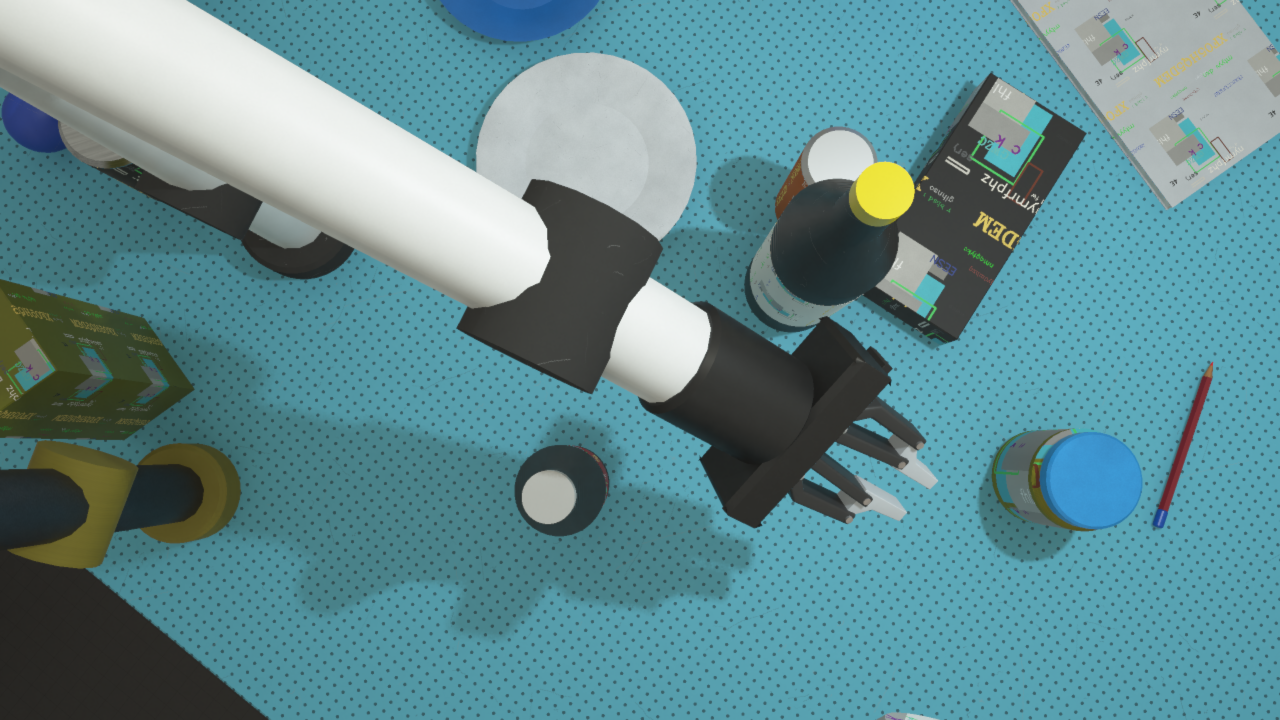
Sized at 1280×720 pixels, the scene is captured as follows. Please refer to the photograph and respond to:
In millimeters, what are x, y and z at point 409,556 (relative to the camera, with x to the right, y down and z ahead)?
(-182, 155, 789)

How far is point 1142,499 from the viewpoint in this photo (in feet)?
2.621

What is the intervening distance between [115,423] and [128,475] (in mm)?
156

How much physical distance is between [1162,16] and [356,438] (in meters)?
0.744

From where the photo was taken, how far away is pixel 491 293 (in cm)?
42.1

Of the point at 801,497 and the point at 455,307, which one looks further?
the point at 455,307

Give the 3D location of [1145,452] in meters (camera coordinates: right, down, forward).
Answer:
(0.406, 0.074, 0.802)

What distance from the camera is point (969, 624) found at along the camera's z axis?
0.789 metres

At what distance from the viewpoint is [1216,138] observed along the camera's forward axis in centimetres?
81.6

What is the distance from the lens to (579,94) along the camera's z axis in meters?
0.817

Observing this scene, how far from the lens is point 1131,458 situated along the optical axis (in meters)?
0.696

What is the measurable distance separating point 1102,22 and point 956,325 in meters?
0.293

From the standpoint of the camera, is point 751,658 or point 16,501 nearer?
point 16,501

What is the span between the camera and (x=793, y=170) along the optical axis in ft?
2.371

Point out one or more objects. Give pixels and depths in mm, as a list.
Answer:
- bottle (561, 489): 566 mm
- pencil (1183, 448): 795 mm

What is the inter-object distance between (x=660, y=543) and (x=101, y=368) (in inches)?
16.52

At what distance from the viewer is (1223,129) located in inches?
32.16
